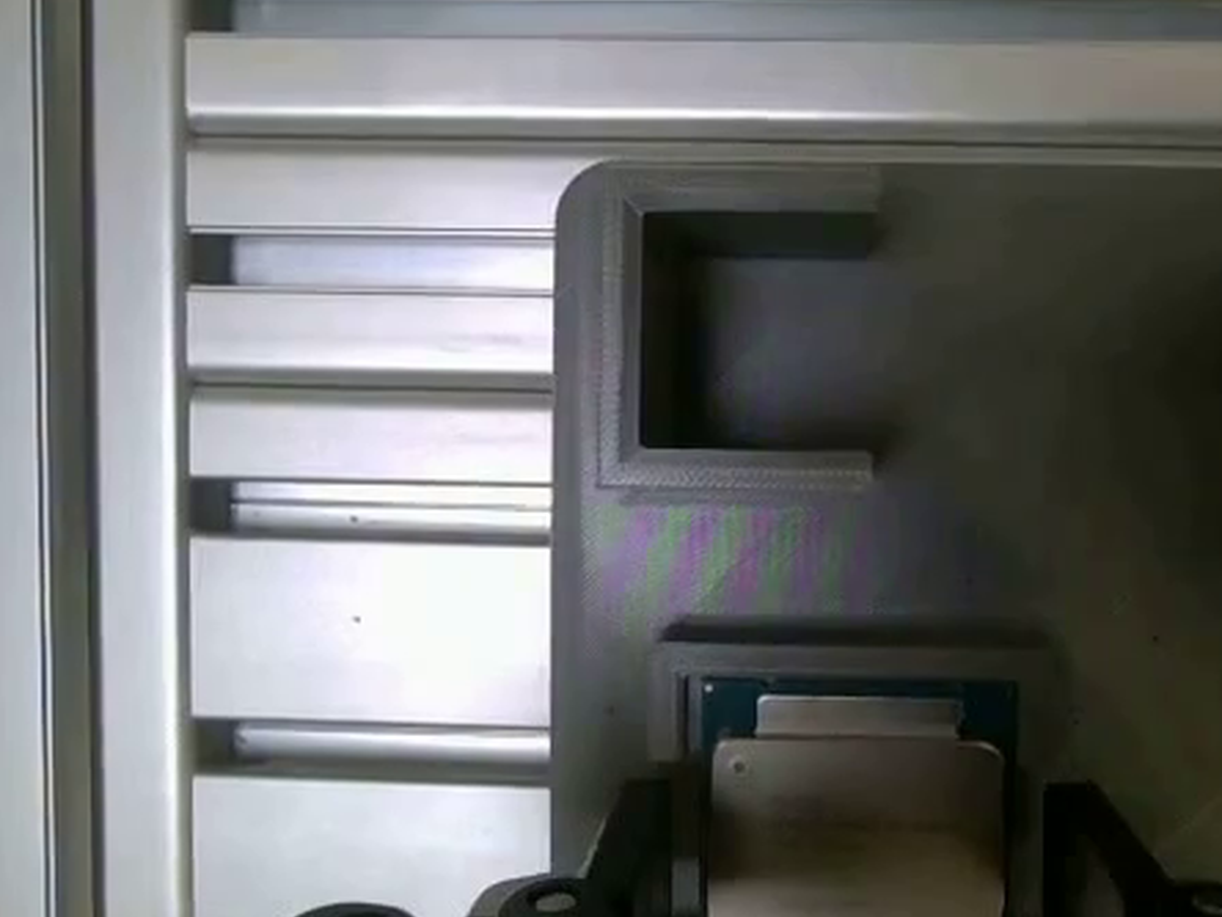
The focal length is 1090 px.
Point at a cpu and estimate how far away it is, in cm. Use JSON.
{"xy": [849, 860], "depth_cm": 15.0}
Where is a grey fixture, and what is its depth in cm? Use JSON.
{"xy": [1138, 488], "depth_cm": 16.1}
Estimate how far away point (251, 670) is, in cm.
17.4
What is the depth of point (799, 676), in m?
0.153
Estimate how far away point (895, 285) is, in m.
0.161
